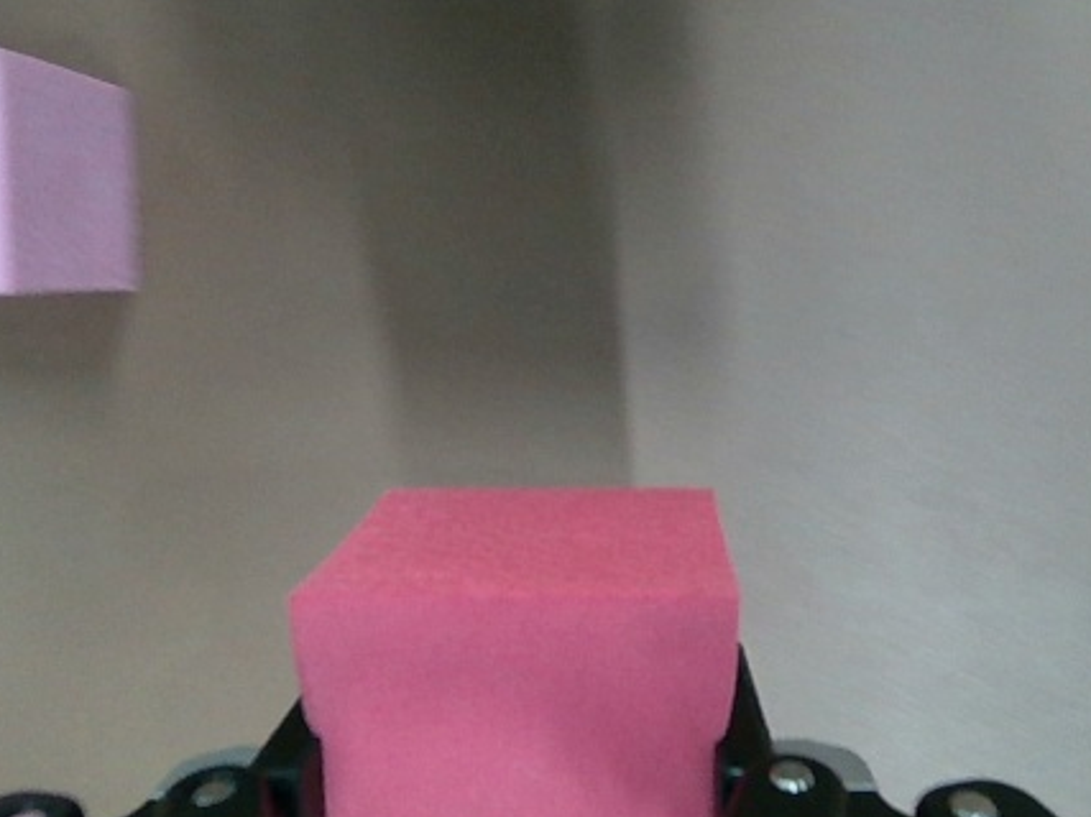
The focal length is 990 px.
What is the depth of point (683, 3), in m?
0.271
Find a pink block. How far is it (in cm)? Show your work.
Location: (519, 652)
Edge pixels: (307, 711), (726, 711)
Size in the image = 726 - 307 = 419 px
Actual size ≈ 5.3 cm
Depth = focal length × actual size / size in the image = 990 × 5.3 / 419 = 12.5 cm
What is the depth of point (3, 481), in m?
0.303
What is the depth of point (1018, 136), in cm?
26.3
